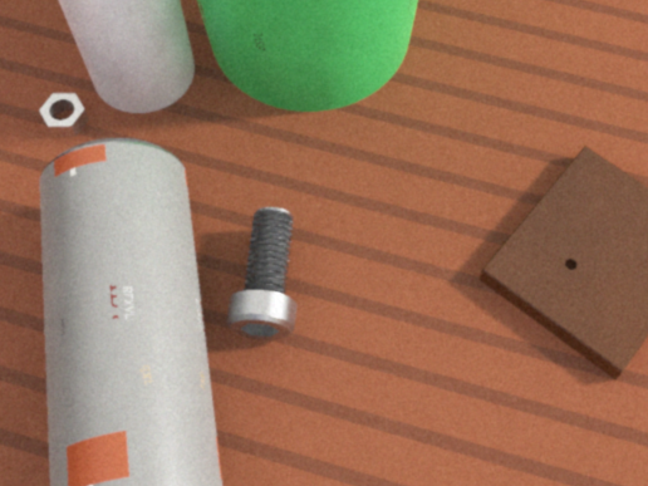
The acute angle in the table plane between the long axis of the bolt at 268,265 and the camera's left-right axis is 85 degrees.
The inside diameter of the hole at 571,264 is 0.5 centimeters.
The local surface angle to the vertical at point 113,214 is 83 degrees.
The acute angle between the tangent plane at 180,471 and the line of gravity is 52 degrees.
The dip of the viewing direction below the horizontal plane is 65 degrees.
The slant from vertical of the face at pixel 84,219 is 76 degrees.
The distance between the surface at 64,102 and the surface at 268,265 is 12.0 centimeters.
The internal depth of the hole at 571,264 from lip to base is 0.4 centimeters.
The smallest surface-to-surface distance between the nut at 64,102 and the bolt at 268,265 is 8.8 centimeters.
